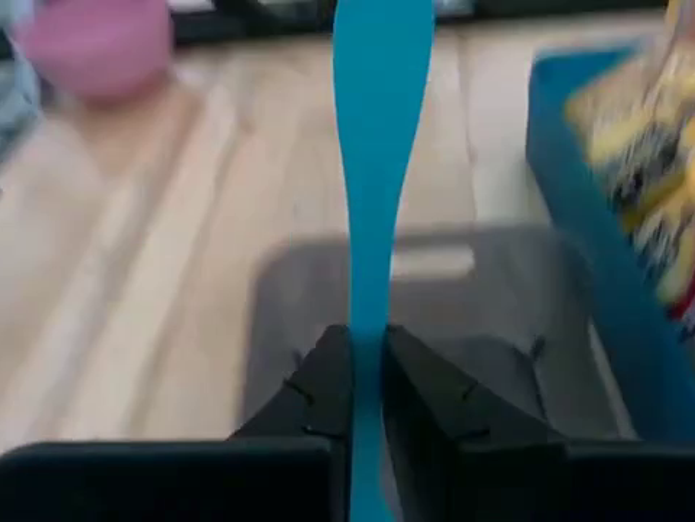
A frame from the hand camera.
From where the camera sits, does the flat blue utensil @ (377, 158) lie nearer than the spot at pixel (456, 325)? (Y/N)
Y
From where the camera sits, does the spot at pixel (549, 296) lie nearer than the spot at pixel (152, 64)? (Y/N)
Y
From where the camera sits, does the spot at pixel (20, 371) lie nearer than the spot at pixel (629, 319)? (Y/N)
N
